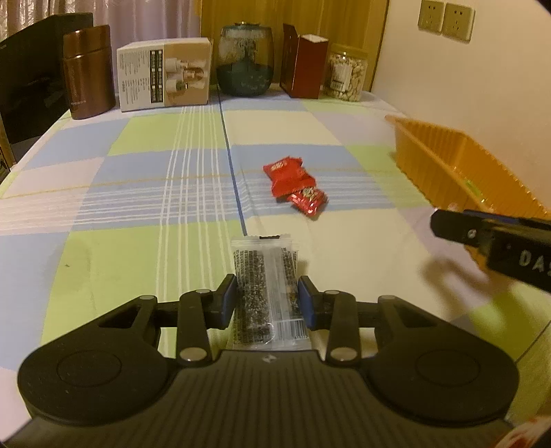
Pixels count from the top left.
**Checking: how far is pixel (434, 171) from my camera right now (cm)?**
Approx. 25.7 cm.

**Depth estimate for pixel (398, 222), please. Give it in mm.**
Approx. 256 mm.

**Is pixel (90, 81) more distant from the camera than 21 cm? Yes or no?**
Yes.

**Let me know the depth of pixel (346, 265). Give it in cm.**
Approx. 20.9 cm.

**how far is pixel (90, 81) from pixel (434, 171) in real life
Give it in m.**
Approx. 0.606 m.

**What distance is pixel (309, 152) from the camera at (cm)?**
Approx. 35.1 cm.

